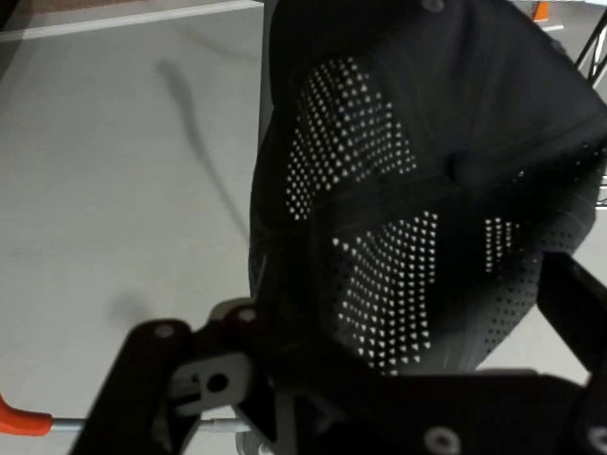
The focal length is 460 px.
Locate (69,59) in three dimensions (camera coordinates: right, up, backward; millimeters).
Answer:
(-550, 398, -1133)

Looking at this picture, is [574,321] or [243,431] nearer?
[574,321]

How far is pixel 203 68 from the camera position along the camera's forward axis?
1022 mm

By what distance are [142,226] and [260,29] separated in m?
0.549

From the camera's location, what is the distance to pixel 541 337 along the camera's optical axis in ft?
1.944

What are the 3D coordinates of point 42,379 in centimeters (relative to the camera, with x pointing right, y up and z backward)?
(-36.8, -21.5, -68.0)

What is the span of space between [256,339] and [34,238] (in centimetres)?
86.1

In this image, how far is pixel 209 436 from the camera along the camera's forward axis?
1.954ft

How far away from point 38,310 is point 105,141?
1.182 feet

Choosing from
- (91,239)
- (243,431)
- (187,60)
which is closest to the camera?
(243,431)

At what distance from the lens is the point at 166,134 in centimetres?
92.7

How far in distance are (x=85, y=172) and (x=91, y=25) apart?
0.500m

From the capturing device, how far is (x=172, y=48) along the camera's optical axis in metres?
1.083

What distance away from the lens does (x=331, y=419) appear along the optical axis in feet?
0.269

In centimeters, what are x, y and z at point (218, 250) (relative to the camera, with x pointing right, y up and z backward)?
(-13.5, -3.7, -75.2)

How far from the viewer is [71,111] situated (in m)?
1.017

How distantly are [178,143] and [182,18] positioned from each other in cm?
42.2

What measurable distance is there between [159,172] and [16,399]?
0.419 metres

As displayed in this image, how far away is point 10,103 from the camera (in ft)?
3.518

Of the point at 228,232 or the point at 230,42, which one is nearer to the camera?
the point at 228,232

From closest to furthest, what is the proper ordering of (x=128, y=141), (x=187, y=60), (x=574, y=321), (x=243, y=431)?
(x=574, y=321), (x=243, y=431), (x=128, y=141), (x=187, y=60)

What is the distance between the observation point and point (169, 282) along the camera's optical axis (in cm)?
73.6
